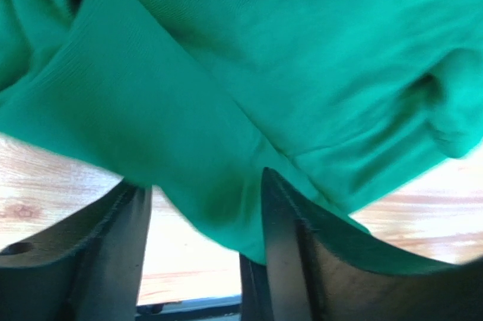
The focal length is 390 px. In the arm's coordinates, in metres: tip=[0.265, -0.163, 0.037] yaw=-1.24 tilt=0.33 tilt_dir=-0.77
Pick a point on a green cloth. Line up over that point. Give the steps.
Green cloth: at (219, 45)
Where the gripper would land: (199, 159)
Error right in the picture ≈ 0.013 m
Error up in the picture ≈ 0.040 m
Picture right, in the arm's axes = (cos(yaw), sin(yaw)) = (cos(-1.24), sin(-1.24)) = (0.325, -0.946)
Picture up, in the arm's axes = (-sin(yaw), cos(yaw)) = (0.946, 0.325)
Move = error right × picture right + error up × picture up = 0.013 × (0.325, -0.946) + 0.040 × (0.946, 0.325) = (0.042, 0.001) m
Target = tip + move = (0.265, -0.163) + (0.042, 0.001) = (0.307, -0.162) m
Distance to move = √(0.042² + 0.001²) = 0.042 m
Already lined up (within 0.02 m)? 0.042 ≥ 0.02, so no
